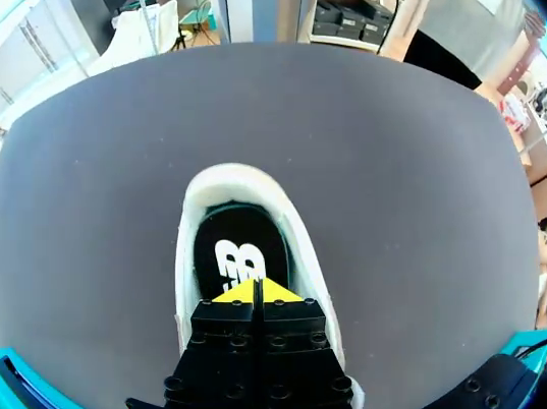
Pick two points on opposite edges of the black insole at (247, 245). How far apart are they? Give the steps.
True size ~ 5.3 cm
Opposite edges: (194, 255), (283, 240)
Size in the image = sqrt((283 - 194)**2 + (255 - 240)**2) = 90 px
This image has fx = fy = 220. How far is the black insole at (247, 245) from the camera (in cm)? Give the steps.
Depth = focal length * true size / size in the image = 220 * 5.3 / 90 = 13.0 cm
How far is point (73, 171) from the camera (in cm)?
23.8
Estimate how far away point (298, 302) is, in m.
0.085
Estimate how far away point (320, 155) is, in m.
0.239
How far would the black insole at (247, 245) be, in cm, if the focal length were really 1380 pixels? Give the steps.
Depth = focal length * true size / size in the image = 1380 * 5.3 / 90 = 81.3 cm
